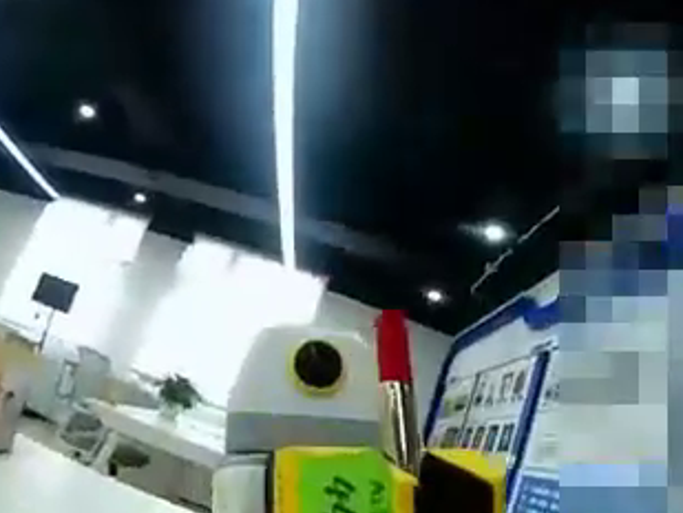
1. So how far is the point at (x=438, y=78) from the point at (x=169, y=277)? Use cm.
415
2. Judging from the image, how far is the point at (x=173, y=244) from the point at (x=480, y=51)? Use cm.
457
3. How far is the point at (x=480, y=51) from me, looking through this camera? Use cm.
235
